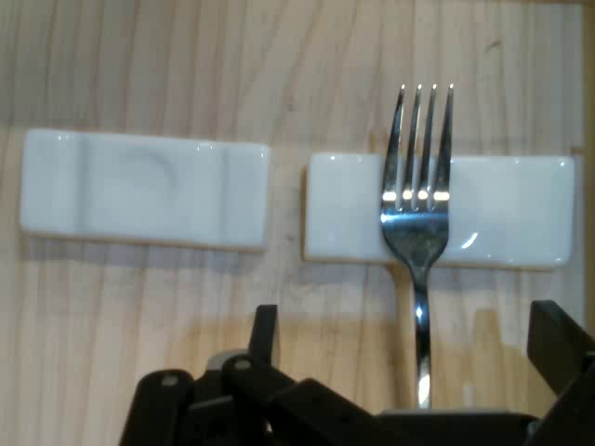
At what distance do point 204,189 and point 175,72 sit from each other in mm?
64

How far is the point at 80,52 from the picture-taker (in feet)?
0.866

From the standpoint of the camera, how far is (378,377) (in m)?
0.231

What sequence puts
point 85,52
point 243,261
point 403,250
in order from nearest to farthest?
point 403,250 → point 243,261 → point 85,52

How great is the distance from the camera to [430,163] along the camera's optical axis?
0.719ft

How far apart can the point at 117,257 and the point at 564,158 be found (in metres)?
0.191

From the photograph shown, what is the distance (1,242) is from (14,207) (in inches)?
0.66

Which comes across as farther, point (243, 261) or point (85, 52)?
point (85, 52)

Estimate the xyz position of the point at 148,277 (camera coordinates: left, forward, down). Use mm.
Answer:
(65, 245, 24)

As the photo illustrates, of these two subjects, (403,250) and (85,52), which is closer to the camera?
(403,250)

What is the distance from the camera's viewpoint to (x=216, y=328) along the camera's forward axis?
9.44 inches

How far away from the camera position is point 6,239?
9.97 inches

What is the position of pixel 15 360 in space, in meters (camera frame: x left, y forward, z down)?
(0.122, 0.245, 0.059)

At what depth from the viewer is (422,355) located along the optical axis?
21.5 centimetres

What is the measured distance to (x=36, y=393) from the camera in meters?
0.242

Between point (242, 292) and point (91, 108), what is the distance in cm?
11.0

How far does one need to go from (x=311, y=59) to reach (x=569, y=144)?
0.117 m

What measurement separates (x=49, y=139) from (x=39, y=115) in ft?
0.106

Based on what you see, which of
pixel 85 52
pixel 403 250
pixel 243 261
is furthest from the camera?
pixel 85 52

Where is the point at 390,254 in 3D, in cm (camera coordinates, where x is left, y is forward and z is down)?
(-3.7, 22.6, 1.3)

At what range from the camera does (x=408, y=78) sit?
250mm

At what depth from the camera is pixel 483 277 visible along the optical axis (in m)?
0.235
